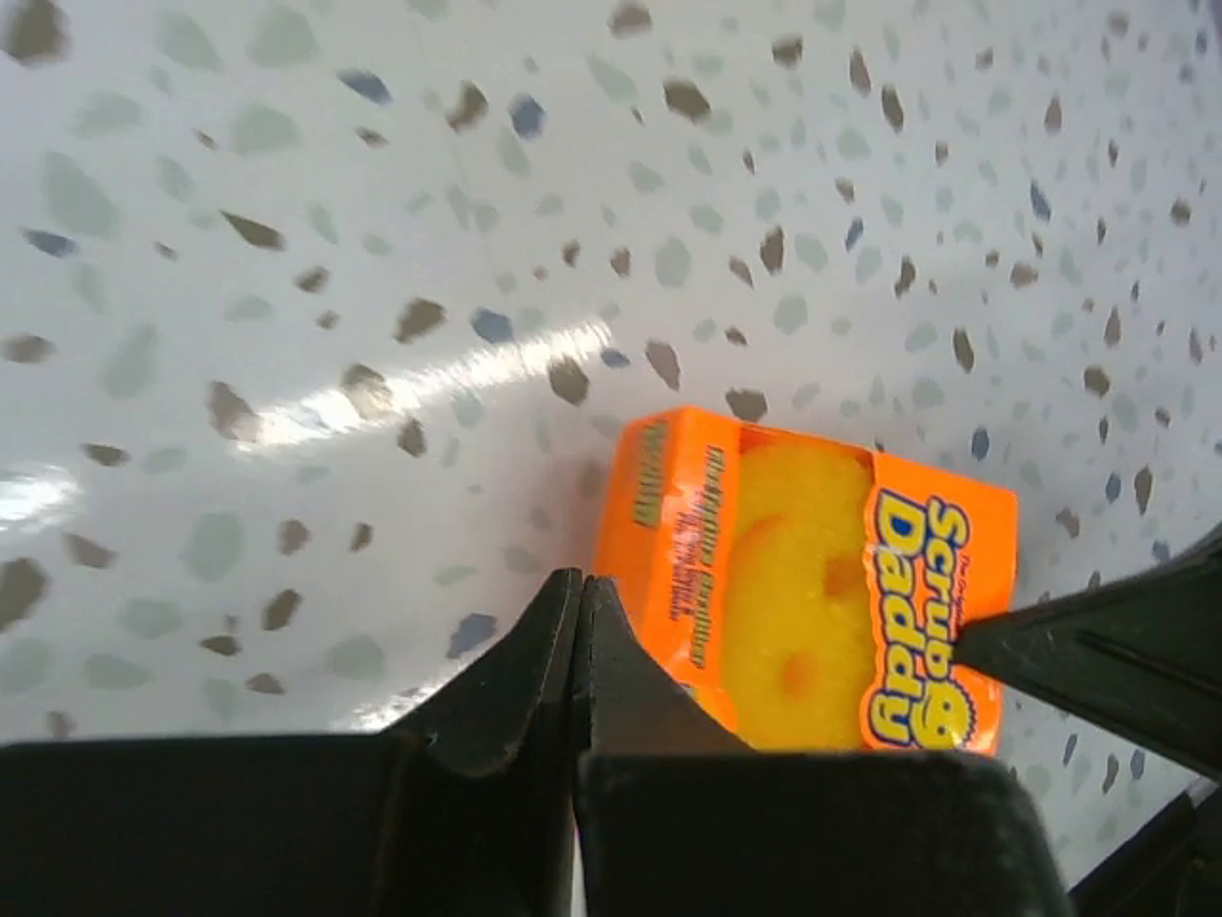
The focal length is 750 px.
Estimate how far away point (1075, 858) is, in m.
0.364
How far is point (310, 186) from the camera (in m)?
0.242
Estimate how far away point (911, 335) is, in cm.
34.4
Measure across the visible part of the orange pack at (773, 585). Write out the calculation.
True size ~ 12.4 cm
Endpoints: (596, 556), (971, 619)
Size in pixels = sqrt((971 - 596)**2 + (619 - 556)**2) = 380 px
